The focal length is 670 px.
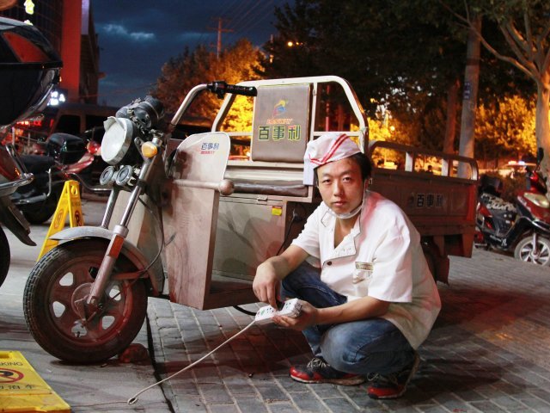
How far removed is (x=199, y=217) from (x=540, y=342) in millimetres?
3170

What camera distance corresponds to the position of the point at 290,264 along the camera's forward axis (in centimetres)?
383

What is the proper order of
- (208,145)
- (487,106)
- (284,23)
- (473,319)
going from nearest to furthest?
(208,145) < (473,319) < (487,106) < (284,23)

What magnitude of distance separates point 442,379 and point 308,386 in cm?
92

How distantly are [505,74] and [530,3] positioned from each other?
626cm

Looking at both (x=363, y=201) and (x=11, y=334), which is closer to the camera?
(x=363, y=201)

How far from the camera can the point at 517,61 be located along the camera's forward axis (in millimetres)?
18114

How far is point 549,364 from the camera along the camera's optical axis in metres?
4.84

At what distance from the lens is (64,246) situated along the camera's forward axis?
13.1ft

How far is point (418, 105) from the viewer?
1341 inches

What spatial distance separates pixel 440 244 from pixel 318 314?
3.46m

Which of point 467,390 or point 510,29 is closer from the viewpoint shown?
point 467,390

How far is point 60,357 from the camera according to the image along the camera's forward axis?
13.0ft

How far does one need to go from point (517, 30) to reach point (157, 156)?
16.5 m

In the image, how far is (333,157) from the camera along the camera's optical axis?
351 centimetres

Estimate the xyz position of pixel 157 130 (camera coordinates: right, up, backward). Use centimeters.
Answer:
(-75, 49, -431)

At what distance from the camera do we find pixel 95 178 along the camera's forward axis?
2161cm

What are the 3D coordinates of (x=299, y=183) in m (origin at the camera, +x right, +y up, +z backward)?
(0.18, 0.17, -4.99)

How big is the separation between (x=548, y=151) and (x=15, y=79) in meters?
15.9

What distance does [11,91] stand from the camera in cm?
431

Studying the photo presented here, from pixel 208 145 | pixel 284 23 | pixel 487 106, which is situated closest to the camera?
pixel 208 145

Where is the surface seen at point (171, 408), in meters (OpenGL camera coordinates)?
(-0.54, -1.06, -3.55)
